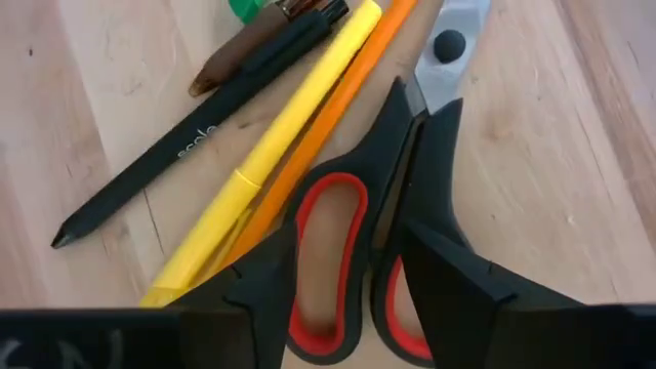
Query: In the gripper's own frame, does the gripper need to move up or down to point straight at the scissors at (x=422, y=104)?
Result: Up
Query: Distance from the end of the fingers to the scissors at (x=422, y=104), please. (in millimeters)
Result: 50 millimeters
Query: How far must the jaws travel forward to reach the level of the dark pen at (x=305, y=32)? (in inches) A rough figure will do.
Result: 1 inch
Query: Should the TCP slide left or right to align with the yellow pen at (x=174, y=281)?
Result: Left
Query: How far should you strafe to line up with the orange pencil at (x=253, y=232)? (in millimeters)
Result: Left 37 millimeters
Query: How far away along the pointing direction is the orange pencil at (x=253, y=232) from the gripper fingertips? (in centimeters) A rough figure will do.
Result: 1 centimeter
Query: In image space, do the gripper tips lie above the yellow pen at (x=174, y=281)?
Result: Yes
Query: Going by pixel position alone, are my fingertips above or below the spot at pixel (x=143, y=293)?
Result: Above
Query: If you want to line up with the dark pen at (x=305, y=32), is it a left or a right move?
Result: Left
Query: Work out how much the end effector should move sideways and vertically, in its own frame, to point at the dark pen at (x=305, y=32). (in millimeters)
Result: Left 17 millimeters and up 65 millimeters
